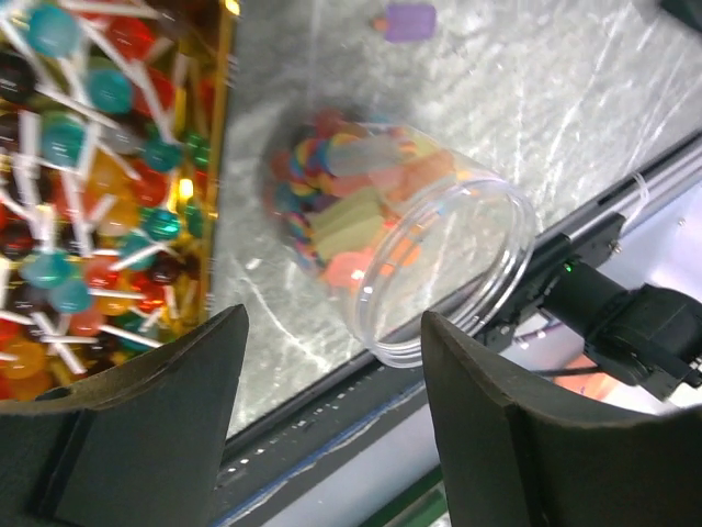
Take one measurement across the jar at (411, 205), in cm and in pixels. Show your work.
True size ≈ 7.9 cm
Edge pixels: (327, 290), (462, 155)
Size in the image = √((462 - 327)² + (290 - 155)²) = 191 px
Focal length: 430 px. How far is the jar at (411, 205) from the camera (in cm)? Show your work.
Distance = focal length · true size / size in the image = 430 · 7.9 / 191 = 17.8 cm
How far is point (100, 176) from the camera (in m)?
0.152
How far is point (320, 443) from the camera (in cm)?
38.6
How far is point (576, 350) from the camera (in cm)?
67.3
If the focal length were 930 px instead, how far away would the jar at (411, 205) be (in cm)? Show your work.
Distance = focal length · true size / size in the image = 930 · 7.9 / 191 = 38.5 cm
